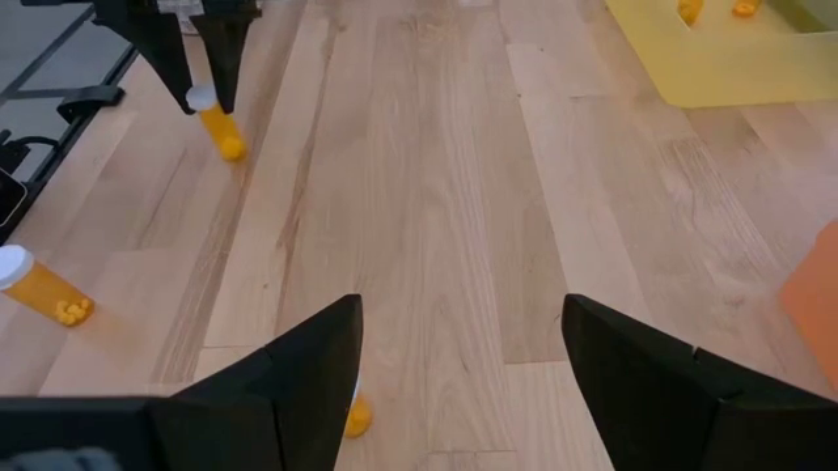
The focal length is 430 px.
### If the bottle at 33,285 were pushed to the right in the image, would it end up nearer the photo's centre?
Yes

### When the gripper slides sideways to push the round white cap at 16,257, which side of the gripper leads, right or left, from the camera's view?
Left

